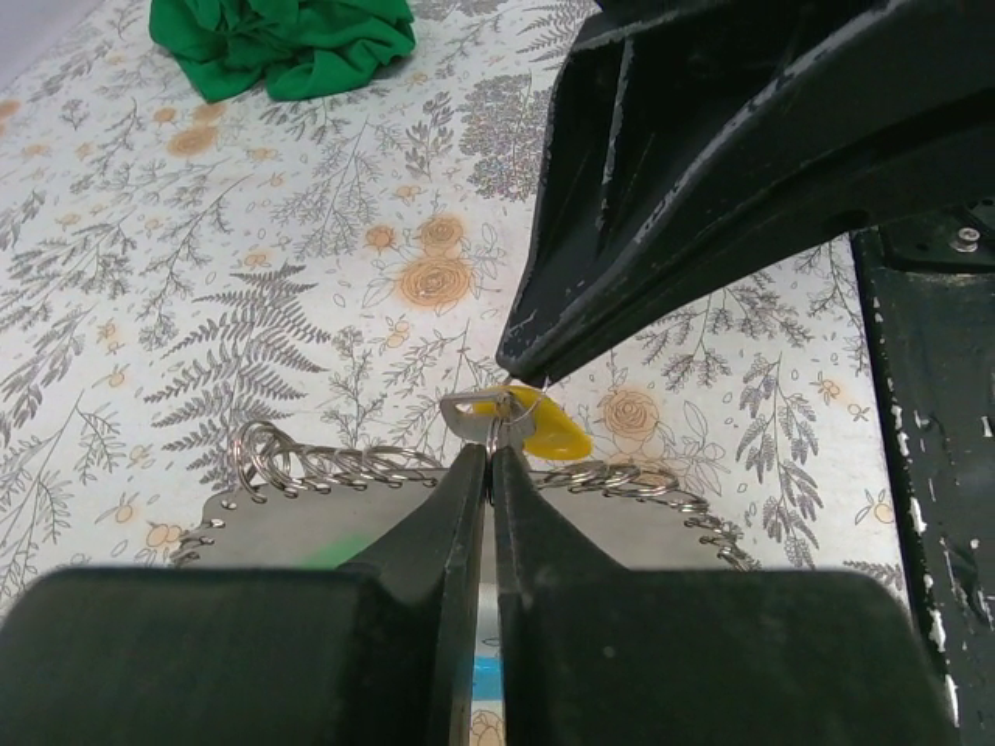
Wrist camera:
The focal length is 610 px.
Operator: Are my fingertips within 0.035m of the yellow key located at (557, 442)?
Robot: Yes
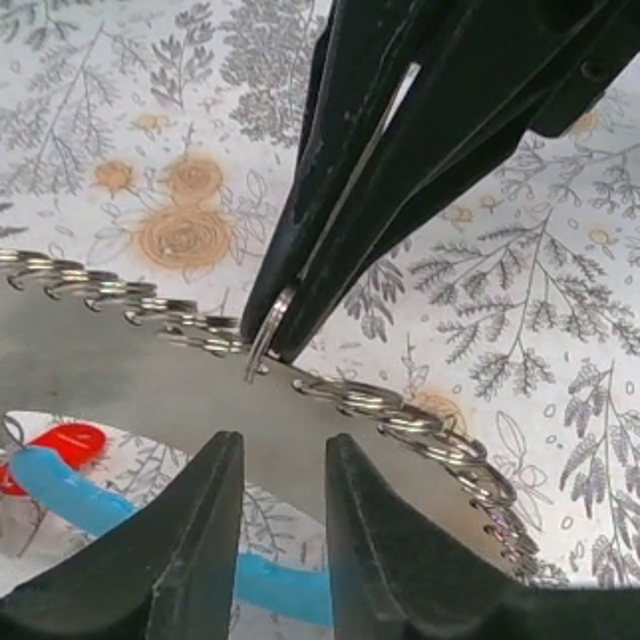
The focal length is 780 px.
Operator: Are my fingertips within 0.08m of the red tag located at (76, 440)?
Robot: No
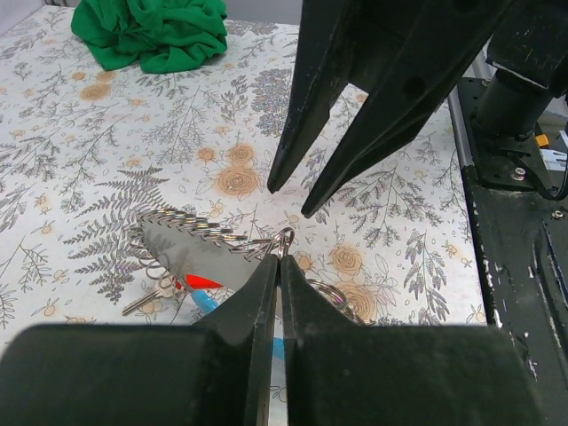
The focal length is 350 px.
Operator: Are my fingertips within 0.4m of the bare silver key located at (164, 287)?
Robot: Yes
